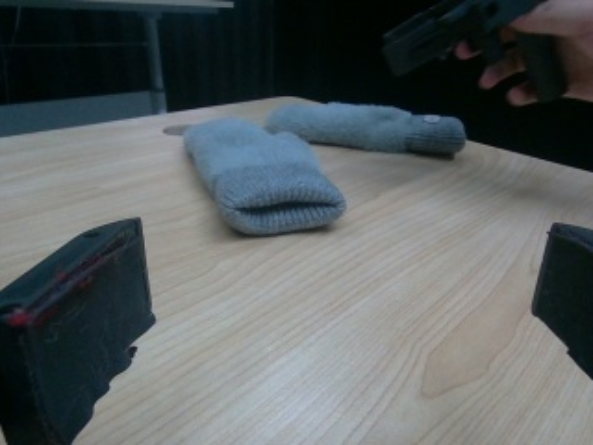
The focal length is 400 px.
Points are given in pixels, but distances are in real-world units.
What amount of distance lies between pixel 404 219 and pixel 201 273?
0.15 meters

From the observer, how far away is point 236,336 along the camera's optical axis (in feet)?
0.61

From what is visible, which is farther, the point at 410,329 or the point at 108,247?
the point at 410,329

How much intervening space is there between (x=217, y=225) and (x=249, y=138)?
105 millimetres

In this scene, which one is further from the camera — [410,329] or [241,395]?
[410,329]

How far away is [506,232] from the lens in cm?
28.5

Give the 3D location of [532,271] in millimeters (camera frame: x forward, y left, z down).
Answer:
(241, -144, 30)

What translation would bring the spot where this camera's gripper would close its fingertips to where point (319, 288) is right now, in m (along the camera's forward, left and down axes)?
(0.106, -0.001, 0.028)

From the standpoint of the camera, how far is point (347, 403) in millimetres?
155

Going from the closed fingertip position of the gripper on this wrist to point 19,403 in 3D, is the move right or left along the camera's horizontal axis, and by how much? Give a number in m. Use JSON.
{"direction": "left", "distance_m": 0.051}

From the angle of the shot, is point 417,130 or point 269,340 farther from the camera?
point 417,130

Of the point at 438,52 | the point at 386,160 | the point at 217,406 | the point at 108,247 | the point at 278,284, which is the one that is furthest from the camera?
the point at 386,160

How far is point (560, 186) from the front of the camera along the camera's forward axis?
1.209 ft

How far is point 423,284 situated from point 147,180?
0.24 m

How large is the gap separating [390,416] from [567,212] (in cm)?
26.1

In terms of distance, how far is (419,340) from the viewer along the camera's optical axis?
187mm

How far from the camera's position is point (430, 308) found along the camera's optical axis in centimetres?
20.8

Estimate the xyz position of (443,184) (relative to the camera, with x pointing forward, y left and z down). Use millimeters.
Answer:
(361, -133, -34)

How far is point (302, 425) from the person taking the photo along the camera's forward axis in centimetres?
14.6

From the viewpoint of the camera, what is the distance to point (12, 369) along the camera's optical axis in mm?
56

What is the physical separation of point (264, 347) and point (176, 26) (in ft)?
5.25

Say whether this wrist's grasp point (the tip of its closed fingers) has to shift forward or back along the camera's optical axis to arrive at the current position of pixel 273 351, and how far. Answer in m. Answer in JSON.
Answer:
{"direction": "forward", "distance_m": 0.064}

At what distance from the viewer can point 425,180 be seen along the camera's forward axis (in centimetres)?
36.5

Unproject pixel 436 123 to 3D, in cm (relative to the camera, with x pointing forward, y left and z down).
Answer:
(42.3, -14.8, -10.5)

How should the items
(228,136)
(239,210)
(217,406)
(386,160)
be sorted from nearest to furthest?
(217,406), (239,210), (228,136), (386,160)

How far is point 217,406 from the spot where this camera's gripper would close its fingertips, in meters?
0.08

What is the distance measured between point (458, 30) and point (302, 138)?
0.681 ft
